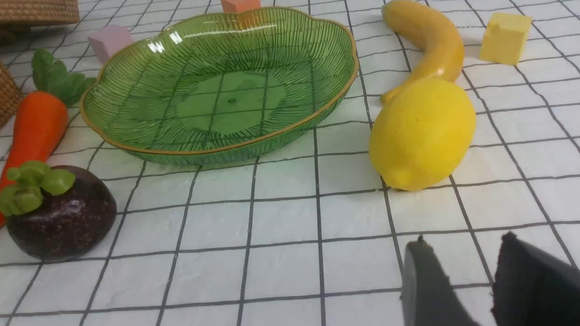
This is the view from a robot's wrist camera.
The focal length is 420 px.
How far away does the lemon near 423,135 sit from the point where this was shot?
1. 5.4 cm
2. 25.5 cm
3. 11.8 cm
2
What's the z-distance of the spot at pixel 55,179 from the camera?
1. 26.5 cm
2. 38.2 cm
1
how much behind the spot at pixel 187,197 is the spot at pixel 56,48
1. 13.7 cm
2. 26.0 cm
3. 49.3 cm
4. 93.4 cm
2
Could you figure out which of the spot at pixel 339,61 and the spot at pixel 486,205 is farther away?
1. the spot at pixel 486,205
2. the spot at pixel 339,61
2
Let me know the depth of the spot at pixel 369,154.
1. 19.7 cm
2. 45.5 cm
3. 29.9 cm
3
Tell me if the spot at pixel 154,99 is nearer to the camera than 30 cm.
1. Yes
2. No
2
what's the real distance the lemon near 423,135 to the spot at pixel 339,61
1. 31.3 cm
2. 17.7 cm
2
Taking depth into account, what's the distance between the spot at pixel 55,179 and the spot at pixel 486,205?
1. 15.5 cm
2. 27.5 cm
2
